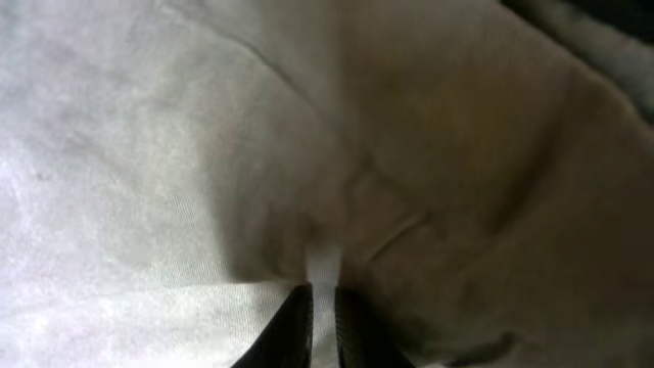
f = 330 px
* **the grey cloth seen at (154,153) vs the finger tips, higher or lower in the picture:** higher
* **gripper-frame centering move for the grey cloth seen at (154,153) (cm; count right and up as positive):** -4.4, 4.2
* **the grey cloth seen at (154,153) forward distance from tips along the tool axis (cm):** 0.9
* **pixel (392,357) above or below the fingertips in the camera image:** below
